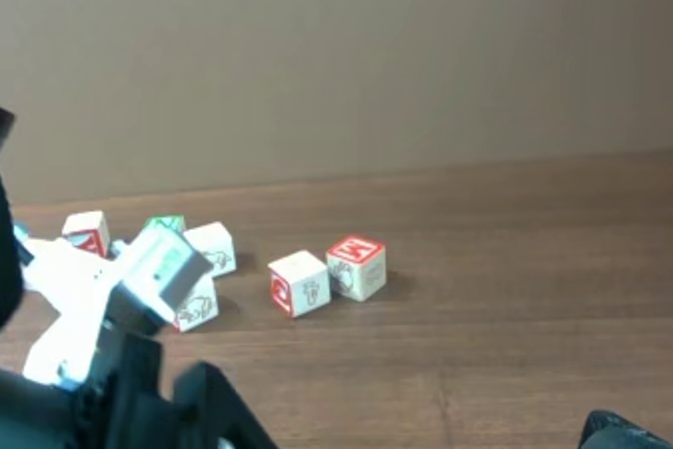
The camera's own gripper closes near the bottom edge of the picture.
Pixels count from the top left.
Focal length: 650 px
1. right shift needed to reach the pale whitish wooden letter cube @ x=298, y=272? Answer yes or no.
yes
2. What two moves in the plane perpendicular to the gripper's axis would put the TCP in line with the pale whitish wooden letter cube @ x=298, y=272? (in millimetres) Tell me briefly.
Move 21 mm right and 149 mm down.
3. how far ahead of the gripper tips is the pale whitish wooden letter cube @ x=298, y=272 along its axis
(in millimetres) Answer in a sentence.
The gripper's remaining advance to be level with the pale whitish wooden letter cube @ x=298, y=272 is 302 mm.
